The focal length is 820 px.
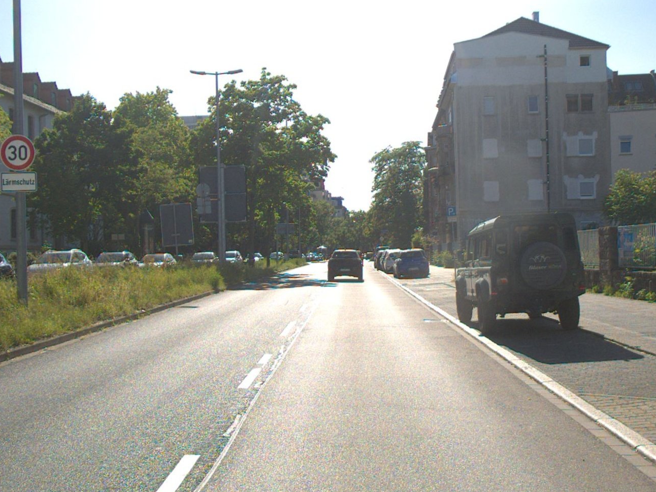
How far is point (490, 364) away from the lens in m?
10.9

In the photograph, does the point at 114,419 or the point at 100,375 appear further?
the point at 100,375

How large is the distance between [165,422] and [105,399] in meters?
1.42

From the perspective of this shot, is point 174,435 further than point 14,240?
No

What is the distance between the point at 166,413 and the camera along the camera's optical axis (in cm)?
770

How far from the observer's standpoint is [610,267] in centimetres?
2321

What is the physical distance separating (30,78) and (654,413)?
7441 cm

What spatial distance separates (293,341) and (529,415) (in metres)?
6.82

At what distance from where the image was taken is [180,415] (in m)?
7.59

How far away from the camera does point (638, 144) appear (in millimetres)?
71056

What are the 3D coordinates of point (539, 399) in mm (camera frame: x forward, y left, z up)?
(8393, -2192, -1517)

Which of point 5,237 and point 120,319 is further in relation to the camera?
point 5,237

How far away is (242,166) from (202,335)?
37.2m

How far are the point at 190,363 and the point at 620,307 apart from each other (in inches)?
417

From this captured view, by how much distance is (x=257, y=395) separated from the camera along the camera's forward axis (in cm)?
858

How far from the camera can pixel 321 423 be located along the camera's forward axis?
719 centimetres

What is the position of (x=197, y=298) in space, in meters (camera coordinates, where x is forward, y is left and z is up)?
(25.83, 4.07, -1.56)

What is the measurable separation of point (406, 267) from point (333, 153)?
325 inches

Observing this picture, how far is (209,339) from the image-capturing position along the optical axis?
14.1 metres

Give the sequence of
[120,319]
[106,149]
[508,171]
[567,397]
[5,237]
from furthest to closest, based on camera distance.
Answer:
[508,171] → [5,237] → [106,149] → [120,319] → [567,397]

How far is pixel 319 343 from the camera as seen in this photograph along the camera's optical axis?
13.4 metres

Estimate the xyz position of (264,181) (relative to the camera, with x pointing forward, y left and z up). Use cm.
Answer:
(5156, 396, 386)

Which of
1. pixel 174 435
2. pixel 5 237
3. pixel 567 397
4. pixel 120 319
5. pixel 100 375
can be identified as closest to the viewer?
pixel 174 435
